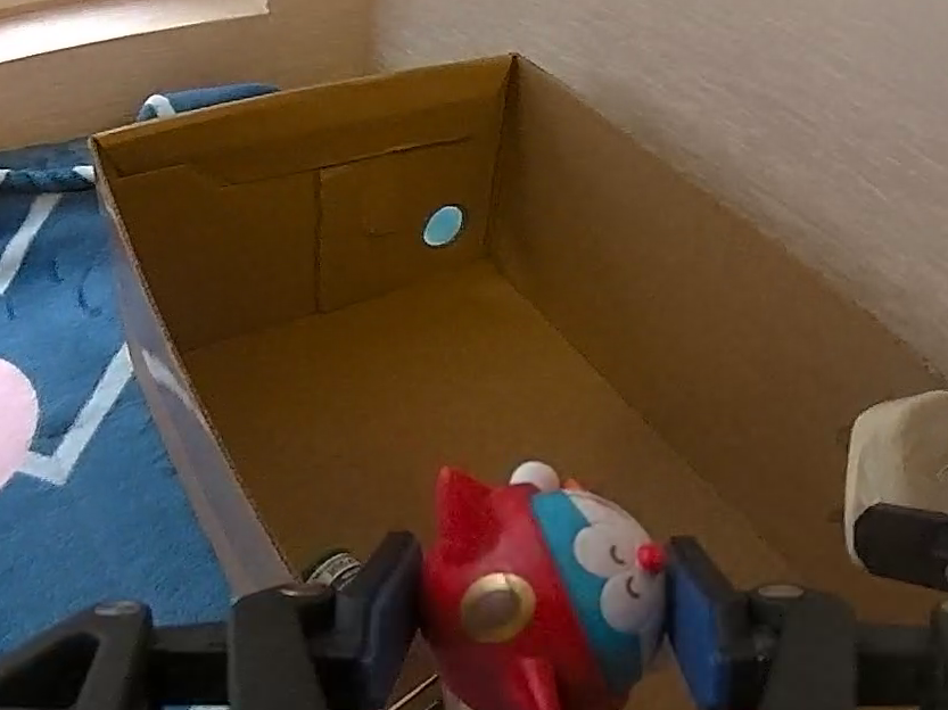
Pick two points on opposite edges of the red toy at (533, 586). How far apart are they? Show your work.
Real size: about 4.0 cm
Opposite edges: (467, 704), (586, 493)
Apparent size = sqrt((586 - 467)^2 + (704 - 493)^2) = 242 px
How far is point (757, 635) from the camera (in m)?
0.10
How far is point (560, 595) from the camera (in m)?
0.12
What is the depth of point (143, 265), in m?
0.34
